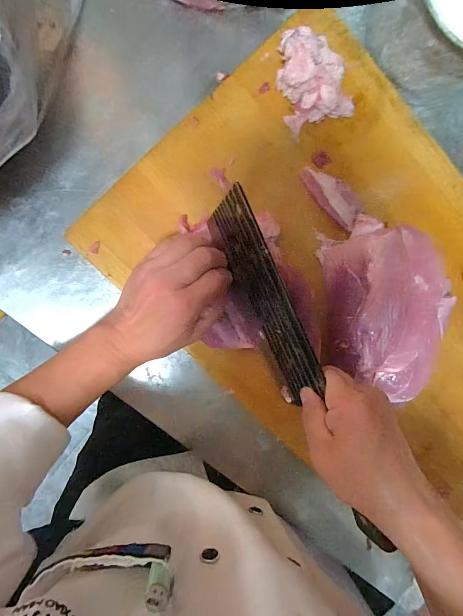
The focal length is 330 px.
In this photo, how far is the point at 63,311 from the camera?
1.081ft

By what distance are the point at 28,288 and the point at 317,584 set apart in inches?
13.60

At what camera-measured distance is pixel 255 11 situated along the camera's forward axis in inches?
13.65

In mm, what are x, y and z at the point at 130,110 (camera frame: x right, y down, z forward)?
(-105, -204, 338)

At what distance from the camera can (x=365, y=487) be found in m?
0.208

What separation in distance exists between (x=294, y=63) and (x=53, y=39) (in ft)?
0.738

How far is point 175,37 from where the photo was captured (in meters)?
0.335

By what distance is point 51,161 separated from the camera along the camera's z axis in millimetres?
318

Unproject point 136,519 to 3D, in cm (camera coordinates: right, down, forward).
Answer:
(-8.6, 19.1, 29.5)

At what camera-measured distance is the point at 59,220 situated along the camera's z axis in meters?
0.323

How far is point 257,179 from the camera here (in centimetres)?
33.8

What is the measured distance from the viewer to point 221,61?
1.151 ft

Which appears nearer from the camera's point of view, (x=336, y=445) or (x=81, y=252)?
(x=336, y=445)

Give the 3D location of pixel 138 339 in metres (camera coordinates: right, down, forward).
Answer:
(-0.077, 0.027, 0.272)

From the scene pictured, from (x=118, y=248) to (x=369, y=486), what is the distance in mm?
282

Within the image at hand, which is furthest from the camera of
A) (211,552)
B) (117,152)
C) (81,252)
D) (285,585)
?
(117,152)

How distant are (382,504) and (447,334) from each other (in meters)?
0.272

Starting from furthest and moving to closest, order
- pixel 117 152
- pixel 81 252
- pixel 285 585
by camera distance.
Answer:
pixel 117 152
pixel 81 252
pixel 285 585

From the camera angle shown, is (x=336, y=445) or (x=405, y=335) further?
(x=405, y=335)

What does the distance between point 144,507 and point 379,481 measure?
215 millimetres

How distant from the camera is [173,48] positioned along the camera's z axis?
336 millimetres

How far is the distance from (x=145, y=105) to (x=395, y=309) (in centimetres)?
33.0
